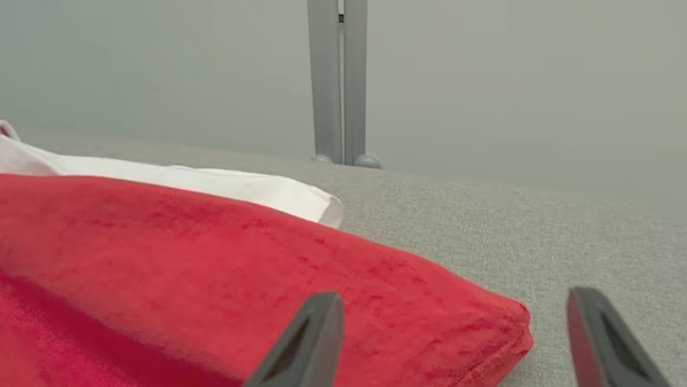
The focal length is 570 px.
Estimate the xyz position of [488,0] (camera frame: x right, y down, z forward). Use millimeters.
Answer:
(180, -238, 713)

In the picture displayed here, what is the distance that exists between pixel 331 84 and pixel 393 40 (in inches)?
4.11

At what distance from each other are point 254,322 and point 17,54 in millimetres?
862

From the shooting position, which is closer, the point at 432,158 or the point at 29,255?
the point at 29,255

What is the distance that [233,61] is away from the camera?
828 mm

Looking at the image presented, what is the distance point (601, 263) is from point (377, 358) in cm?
20.6

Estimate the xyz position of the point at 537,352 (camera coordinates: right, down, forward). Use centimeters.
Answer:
(9.8, 8.0, 27.1)

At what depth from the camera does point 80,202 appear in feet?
0.725

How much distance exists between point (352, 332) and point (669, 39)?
2.134 ft

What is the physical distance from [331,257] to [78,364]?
0.327 feet

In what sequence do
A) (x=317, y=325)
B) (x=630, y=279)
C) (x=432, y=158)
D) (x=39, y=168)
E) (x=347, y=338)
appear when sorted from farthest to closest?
(x=432, y=158), (x=630, y=279), (x=39, y=168), (x=347, y=338), (x=317, y=325)

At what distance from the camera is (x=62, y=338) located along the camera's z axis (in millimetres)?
220

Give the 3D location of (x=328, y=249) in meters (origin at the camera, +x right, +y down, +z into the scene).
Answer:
(-0.006, 0.022, 0.228)

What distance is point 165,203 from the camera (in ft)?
0.723

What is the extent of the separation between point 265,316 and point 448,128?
0.630 metres

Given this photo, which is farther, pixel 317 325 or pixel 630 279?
pixel 630 279

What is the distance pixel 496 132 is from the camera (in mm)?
778

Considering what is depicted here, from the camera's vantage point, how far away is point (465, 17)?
72.9 centimetres

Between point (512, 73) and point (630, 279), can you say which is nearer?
point (630, 279)

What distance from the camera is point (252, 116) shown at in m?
0.855

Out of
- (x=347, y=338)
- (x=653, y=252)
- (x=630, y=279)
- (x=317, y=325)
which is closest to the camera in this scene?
(x=317, y=325)

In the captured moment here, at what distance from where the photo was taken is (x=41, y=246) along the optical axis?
218 millimetres

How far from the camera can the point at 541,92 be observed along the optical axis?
73.8 cm
